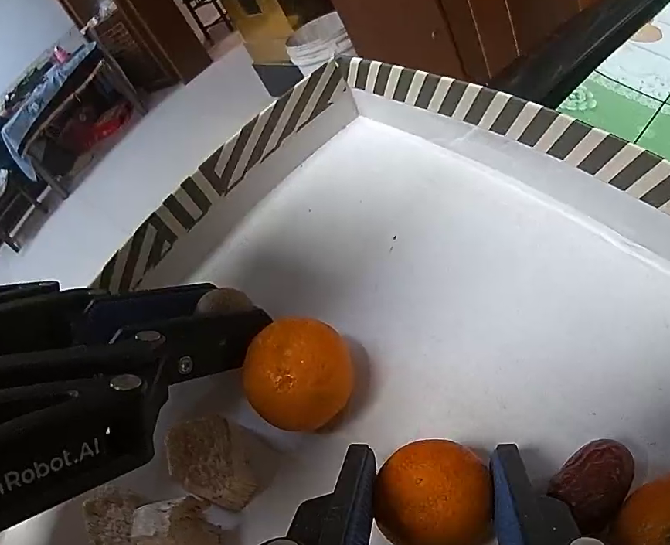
Seen from the camera, pixel (94, 44) lies at a depth of 2.903 m.
Along the camera's viewing axis, pixel (508, 249) is 0.156 m out.
The additional distance from the camera to pixel (171, 48), beyond pixel (212, 159), is 2.889 m.
